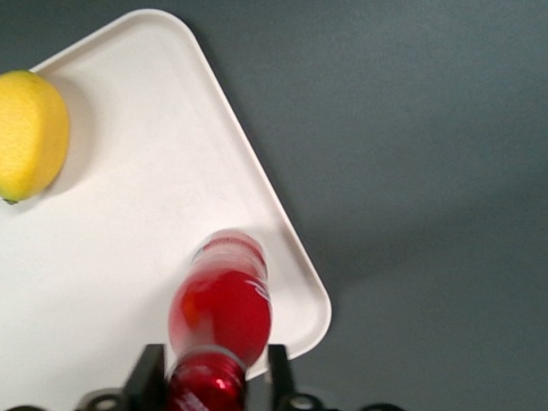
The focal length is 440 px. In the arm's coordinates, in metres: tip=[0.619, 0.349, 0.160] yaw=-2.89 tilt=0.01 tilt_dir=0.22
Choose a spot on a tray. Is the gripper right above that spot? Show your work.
Tray: pixel (96, 273)
Going straight down, the gripper lands at: (209, 367)
Offset right in the image ~ -0.094 m
Offset up in the image ~ -0.006 m (measured in the arm's xy plane; from this camera angle, the point appears above the landing spot)
Image right, in the arm's axes = (cos(yaw), sin(yaw)) = (cos(-2.89), sin(-2.89)) = (-0.969, -0.249)
Image up, in the arm's axes = (-sin(yaw), cos(yaw)) = (0.249, -0.969)
Move = offset right * image right + offset up * image up = -0.094 * (-0.969, -0.249) + (-0.006) * (0.249, -0.969) = (0.090, 0.029) m
Target = tip + move = (0.619, 0.349) + (0.090, 0.029) = (0.709, 0.378) m
Length of the move = sqrt(0.090**2 + 0.029**2) = 0.095 m
Lined up (within 0.02 m)? 0.095 >= 0.02, so no
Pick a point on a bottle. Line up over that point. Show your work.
Bottle: pixel (222, 307)
Going straight down, the gripper lands at: (209, 367)
Offset right in the image ~ 0.004 m
Offset up in the image ~ 0.015 m
Image right, in the arm's axes = (cos(yaw), sin(yaw)) = (cos(-2.89), sin(-2.89)) = (-0.969, -0.249)
Image up, in the arm's axes = (-sin(yaw), cos(yaw)) = (0.249, -0.969)
Move = offset right * image right + offset up * image up = 0.004 * (-0.969, -0.249) + 0.015 * (0.249, -0.969) = (0.000, -0.016) m
Target = tip + move = (0.619, 0.349) + (0.000, -0.016) = (0.619, 0.333) m
Length of the move = sqrt(0.000**2 + (-0.016)**2) = 0.016 m
Lined up already (within 0.02 m)? 0.016 < 0.02, so yes
